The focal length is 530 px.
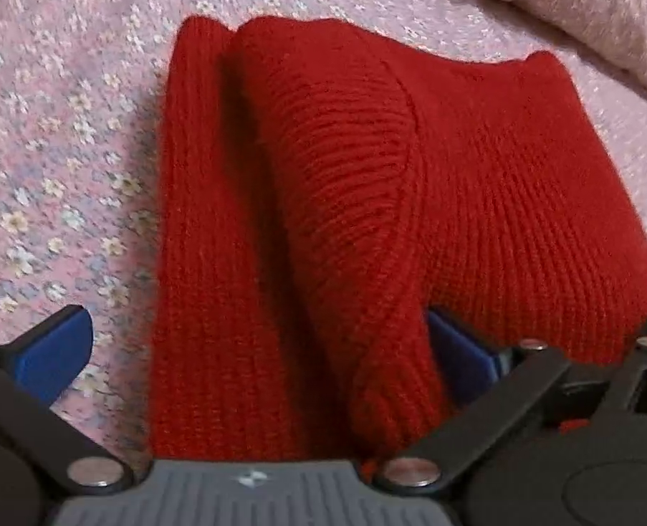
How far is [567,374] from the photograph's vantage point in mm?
95

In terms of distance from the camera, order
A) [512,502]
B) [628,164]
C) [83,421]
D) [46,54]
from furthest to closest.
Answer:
1. [628,164]
2. [46,54]
3. [83,421]
4. [512,502]

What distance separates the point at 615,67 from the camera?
60.8cm

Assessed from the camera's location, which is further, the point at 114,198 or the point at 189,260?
the point at 114,198

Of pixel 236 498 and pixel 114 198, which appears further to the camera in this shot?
pixel 114 198

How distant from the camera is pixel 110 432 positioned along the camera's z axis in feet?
0.53

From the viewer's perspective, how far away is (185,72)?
0.669 ft

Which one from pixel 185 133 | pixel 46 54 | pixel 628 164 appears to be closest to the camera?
pixel 185 133

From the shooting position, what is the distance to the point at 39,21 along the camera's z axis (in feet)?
0.77

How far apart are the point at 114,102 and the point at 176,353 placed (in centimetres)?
14.3

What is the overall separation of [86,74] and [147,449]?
17.7 centimetres

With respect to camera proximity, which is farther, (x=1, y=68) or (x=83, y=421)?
(x=1, y=68)

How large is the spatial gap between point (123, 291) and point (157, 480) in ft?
0.46

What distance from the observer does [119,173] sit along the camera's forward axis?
215 mm

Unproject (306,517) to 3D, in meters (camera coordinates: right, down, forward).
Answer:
(-0.001, 0.030, 0.058)

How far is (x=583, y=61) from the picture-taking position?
54.6 cm

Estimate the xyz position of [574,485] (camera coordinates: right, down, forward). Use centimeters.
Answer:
(3.3, 3.0, 6.1)

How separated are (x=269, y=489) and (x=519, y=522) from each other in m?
0.03

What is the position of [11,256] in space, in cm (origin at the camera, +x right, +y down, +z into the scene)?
(-11.1, 0.0, 17.3)

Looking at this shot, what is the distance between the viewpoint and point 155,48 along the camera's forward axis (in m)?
0.26

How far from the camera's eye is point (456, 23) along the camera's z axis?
0.43m

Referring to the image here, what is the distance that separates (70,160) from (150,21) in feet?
0.38

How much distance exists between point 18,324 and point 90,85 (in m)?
0.13
